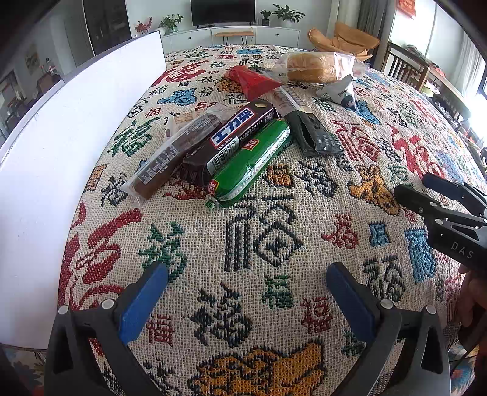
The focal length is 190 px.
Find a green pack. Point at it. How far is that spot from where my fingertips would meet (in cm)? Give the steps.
Where the fingertips would meet: pixel (246, 258), depth ≈ 13.1 cm
Green pack: pixel (250, 163), depth ≈ 12.8 cm
Forward = object depth - fingertip depth = 12.8 - 13.1 = -0.3 cm
Right of the fingertips ≈ 0.3 cm
Down from the fingertips ≈ -6.7 cm
Distance = √(forward² + right² + down²) = √((-0.3)² + 0.3² + (-6.7)²) = 6.7 cm
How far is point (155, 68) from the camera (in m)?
0.249
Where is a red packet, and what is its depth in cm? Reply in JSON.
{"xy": [253, 81], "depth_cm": 18.4}
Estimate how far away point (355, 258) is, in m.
0.113
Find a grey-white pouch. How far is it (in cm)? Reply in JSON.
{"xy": [339, 93], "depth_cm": 19.7}
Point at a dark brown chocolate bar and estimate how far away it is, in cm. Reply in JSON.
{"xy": [231, 140], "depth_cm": 13.7}
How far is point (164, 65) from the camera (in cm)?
28.1
